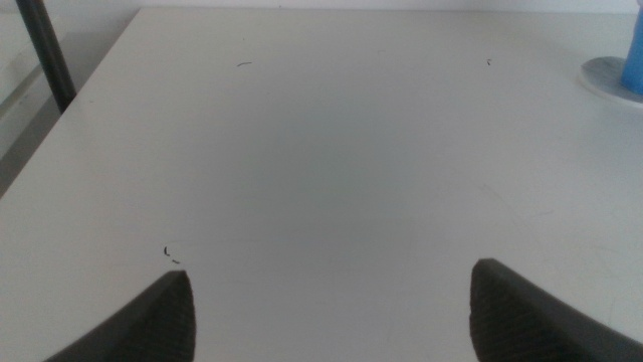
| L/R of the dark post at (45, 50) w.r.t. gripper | Left. |
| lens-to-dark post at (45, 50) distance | 38.2 cm. |
